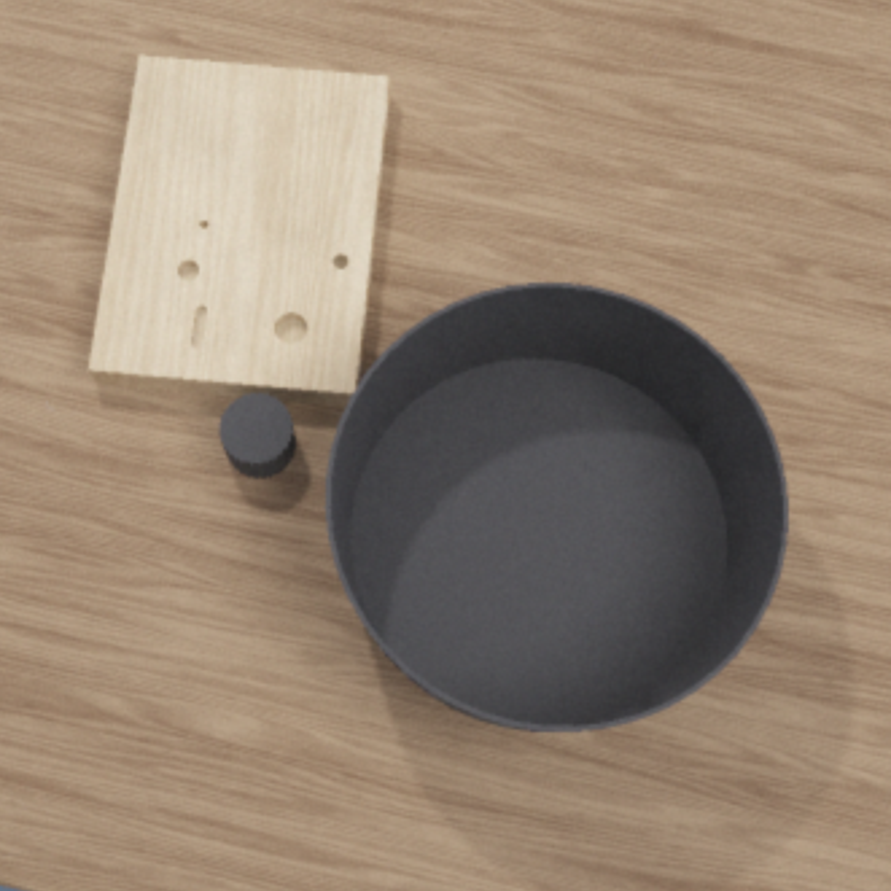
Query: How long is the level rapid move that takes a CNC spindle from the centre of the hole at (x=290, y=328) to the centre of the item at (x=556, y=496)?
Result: Approx. 15.8 cm
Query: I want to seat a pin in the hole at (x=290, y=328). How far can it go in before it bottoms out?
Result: Approx. 0.9 cm
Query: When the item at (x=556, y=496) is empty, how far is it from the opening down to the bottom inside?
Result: Approx. 7.6 cm
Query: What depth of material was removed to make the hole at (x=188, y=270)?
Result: Approx. 0.8 cm
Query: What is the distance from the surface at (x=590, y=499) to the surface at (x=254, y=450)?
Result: Approx. 16.5 cm
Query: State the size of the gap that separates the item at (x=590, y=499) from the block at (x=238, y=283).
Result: Approx. 1.6 cm
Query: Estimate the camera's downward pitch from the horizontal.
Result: Approx. 73 deg
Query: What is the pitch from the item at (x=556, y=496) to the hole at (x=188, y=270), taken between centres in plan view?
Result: Approx. 21.8 cm
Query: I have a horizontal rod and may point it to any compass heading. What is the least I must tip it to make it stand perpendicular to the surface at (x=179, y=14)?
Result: Approx. 90 deg
